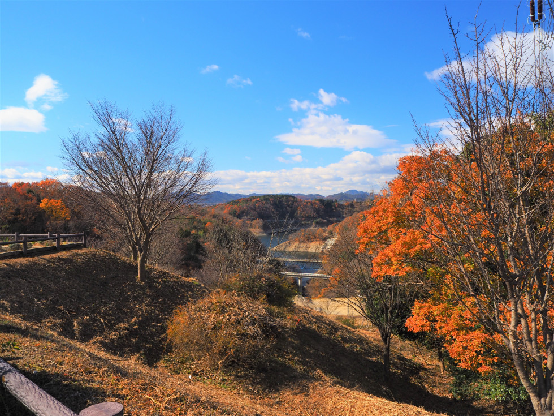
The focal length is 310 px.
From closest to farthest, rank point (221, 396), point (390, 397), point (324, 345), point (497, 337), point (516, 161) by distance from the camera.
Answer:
point (516, 161), point (497, 337), point (221, 396), point (390, 397), point (324, 345)

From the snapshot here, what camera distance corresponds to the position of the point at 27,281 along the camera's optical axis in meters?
9.67

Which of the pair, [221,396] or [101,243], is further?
[101,243]

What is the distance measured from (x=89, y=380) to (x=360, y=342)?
500 inches

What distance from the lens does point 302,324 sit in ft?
44.2

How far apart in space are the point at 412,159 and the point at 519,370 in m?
5.89

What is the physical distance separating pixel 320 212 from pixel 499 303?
49606 mm

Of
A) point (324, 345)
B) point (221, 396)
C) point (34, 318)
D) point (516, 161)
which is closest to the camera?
point (516, 161)

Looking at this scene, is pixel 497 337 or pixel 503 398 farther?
pixel 503 398

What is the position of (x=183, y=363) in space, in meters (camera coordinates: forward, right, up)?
(8.82, -2.65, -4.38)

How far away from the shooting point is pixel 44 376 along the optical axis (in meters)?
4.36

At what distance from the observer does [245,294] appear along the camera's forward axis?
11.7 metres

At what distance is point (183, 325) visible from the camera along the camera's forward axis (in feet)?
30.7

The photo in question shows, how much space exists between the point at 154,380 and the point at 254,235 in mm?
30476

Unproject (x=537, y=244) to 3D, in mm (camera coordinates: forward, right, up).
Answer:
(4090, 3420, -482)

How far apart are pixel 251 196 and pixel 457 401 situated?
6570 cm

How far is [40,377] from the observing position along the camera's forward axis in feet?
14.2

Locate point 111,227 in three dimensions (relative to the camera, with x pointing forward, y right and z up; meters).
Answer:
(17.25, -9.14, -1.06)

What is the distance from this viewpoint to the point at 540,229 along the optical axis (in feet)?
15.2

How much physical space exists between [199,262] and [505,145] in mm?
32649

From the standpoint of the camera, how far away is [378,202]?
38.8 feet

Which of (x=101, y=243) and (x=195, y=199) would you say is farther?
(x=101, y=243)

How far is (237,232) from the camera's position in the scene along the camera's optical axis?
78.0 ft
